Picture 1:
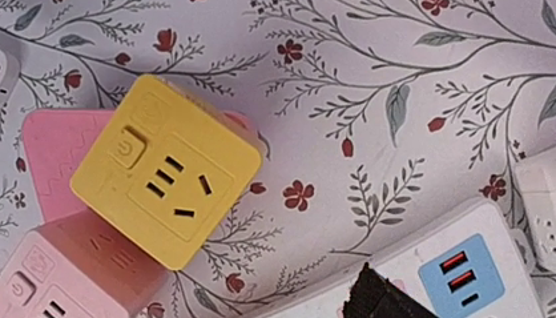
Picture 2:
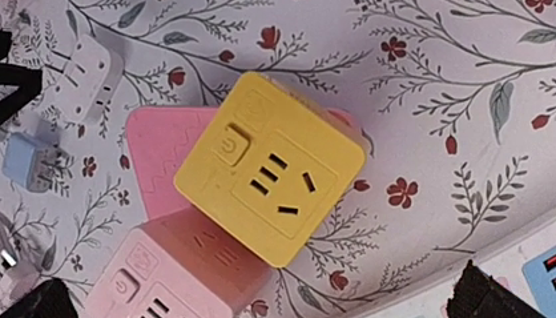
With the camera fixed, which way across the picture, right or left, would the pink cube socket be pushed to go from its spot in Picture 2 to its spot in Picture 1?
left
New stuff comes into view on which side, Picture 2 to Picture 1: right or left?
right
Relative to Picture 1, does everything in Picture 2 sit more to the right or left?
right
